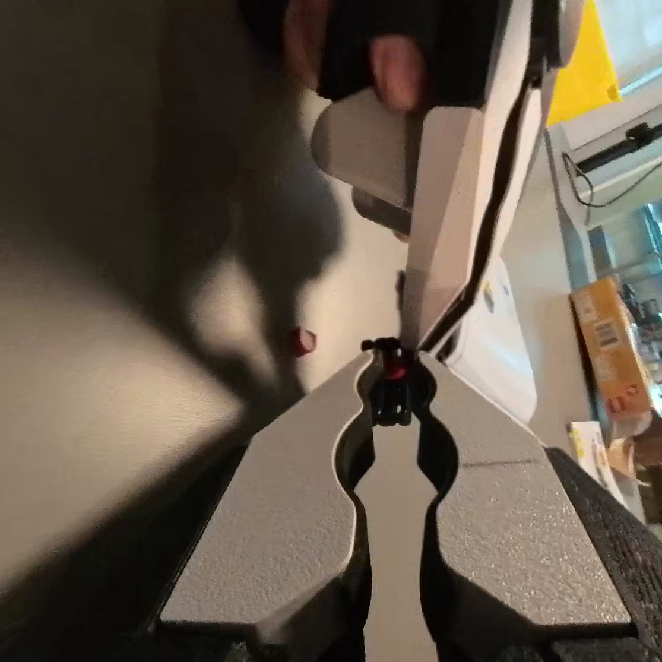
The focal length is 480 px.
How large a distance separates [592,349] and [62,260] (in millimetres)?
502

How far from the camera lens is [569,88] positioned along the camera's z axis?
44.3cm

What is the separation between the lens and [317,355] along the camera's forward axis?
0.169 meters

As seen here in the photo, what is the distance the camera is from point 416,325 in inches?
5.53

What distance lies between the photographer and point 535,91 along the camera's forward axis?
16.5cm

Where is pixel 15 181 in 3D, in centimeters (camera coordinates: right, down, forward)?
(-6.4, -2.9, 11.7)

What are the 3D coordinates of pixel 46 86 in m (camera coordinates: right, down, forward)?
(-0.064, -0.054, 0.131)

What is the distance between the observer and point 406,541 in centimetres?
16.9

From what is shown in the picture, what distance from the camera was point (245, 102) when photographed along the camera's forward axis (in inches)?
7.36

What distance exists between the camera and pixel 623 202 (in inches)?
128.84

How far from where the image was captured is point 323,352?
172 millimetres

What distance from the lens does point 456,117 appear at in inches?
4.96

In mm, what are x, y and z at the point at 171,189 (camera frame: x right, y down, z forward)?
(-42, -37, 148)
